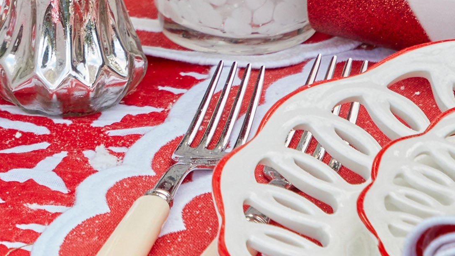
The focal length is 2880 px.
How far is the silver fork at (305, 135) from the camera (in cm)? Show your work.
Endpoints: (347, 58), (268, 222)
Actual size ≈ 6.7 cm
Size in pixels = √((347 − 268)² + (222 − 58)²) = 182 px
Depth = focal length × actual size ÷ size in pixels = 2880 × 6.7 ÷ 182 = 106.0 cm
